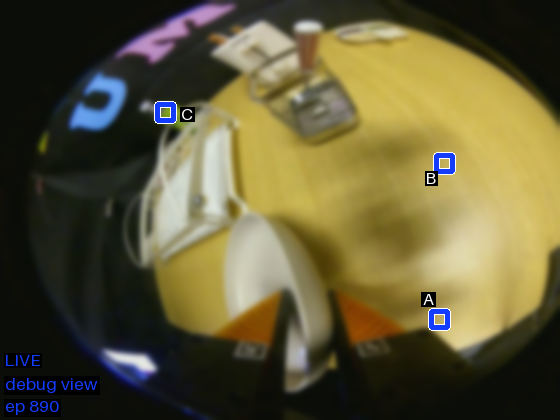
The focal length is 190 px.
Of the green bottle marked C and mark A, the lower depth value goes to mark A.
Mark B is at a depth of 11.3 centimetres.
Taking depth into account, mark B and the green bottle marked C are 53.5 centimetres apart.
